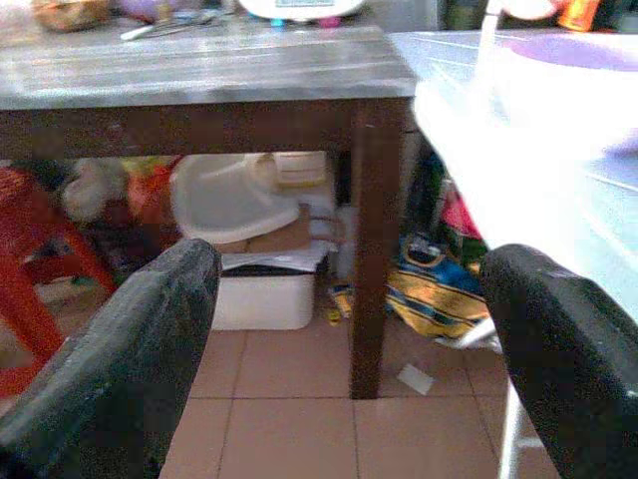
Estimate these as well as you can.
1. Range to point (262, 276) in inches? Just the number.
37.1
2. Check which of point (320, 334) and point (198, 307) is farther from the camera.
point (320, 334)
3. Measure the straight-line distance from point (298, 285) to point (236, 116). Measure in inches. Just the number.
21.1
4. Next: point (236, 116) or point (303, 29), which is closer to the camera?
point (236, 116)
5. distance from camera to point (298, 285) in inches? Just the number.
37.9
